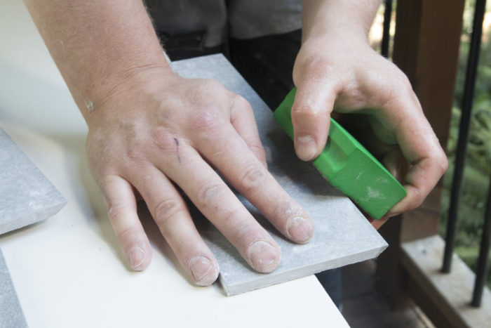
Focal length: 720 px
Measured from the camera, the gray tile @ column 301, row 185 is 59.1 cm away.
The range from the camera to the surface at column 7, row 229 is 54.8 cm.
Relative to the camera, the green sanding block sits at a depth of 56.0 cm.
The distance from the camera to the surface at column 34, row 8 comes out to 65.2 cm.
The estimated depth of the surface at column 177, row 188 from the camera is 58.5 cm.
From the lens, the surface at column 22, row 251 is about 54.5 cm away.
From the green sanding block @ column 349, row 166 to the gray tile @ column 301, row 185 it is 5.0 cm.
